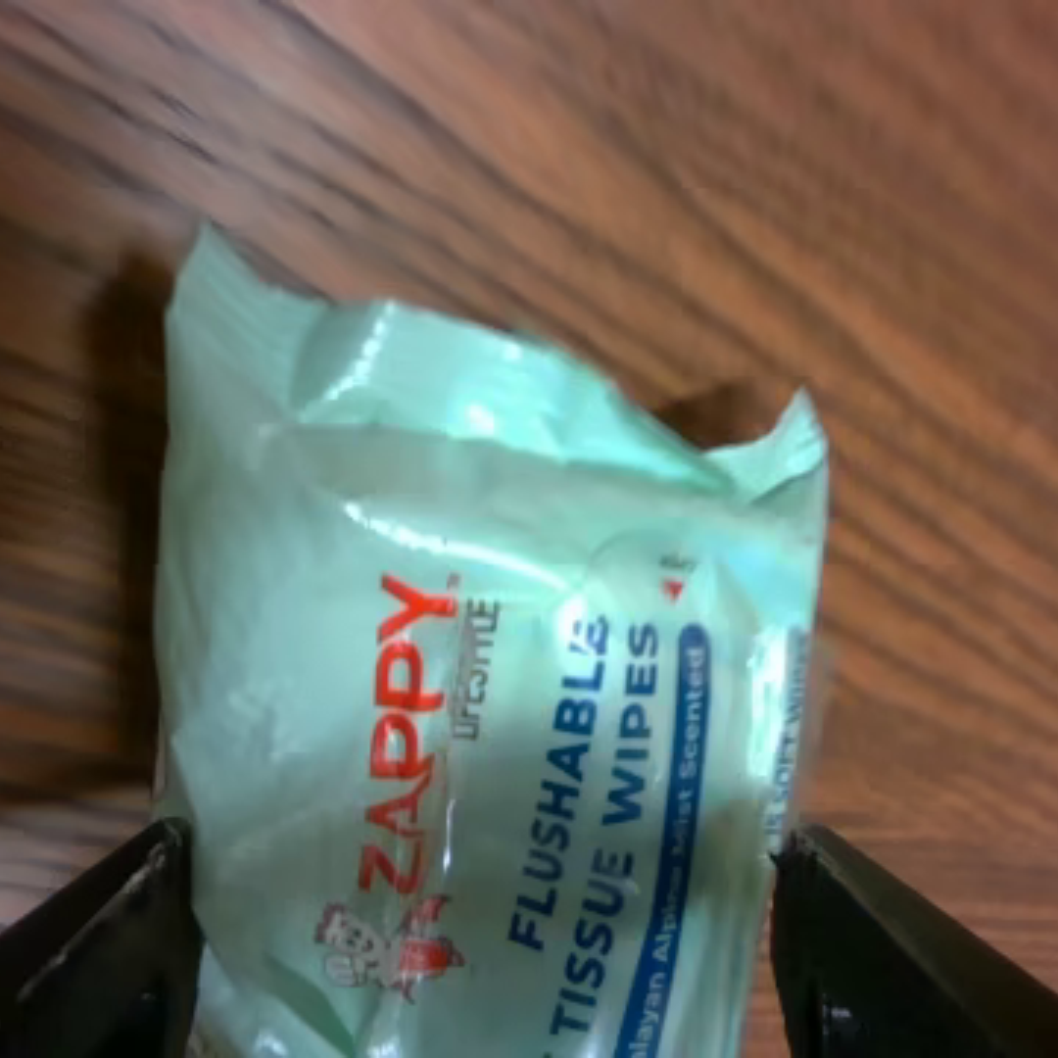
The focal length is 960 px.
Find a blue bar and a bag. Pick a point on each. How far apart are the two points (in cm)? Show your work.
Blue bar: at (648, 1012), depth: about 8.6 cm
Bag: at (483, 612), depth: about 8.2 cm
Difference across the image: about 4.0 cm
Depth difference = 8.6 - 8.2 = 0.4 cm
Total distance = sqrt(difference across the image^2 + depth difference^2) = sqrt(4.0^2 + 0.4^2) = 4.0 cm
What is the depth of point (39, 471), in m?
0.093
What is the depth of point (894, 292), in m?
0.139
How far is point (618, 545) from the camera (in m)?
0.086
